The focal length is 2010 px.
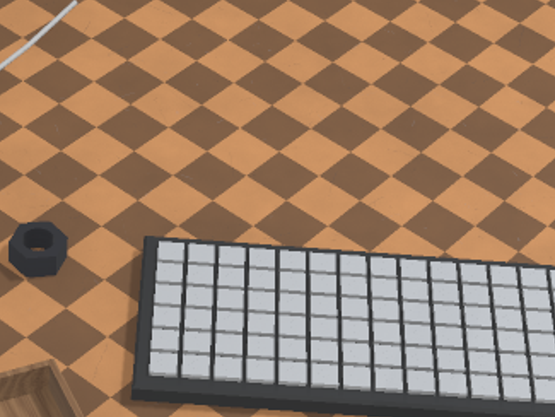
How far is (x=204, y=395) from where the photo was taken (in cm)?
117.6

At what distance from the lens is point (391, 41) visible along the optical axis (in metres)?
1.461

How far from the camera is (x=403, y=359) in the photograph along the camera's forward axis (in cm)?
120.7

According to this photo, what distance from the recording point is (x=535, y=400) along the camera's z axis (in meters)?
1.192

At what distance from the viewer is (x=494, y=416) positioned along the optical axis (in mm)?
1186

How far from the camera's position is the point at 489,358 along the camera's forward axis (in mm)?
1211
